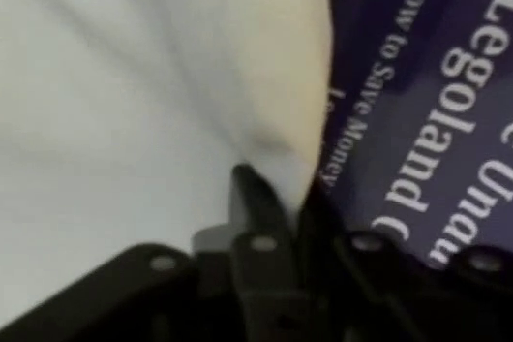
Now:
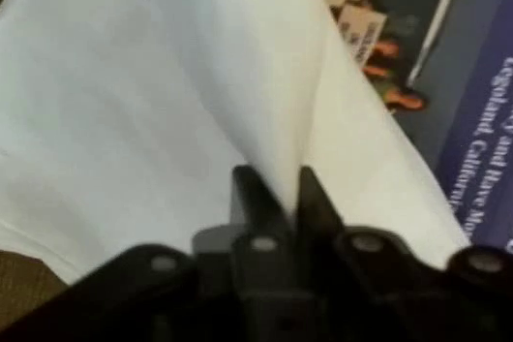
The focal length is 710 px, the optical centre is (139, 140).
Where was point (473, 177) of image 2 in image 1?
hidden
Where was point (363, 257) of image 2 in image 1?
on the gripper
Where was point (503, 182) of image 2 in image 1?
hidden
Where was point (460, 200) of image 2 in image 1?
hidden
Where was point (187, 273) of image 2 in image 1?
on the gripper
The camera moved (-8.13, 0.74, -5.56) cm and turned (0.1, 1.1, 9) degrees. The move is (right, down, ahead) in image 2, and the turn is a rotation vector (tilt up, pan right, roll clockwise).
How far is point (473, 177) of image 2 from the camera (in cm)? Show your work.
In image 1: hidden, so can't triangulate
Depth by eye ~ 26.4 cm
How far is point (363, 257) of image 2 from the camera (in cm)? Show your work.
In image 1: it moves with the camera, so can't triangulate
Depth by eye ~ 12.4 cm
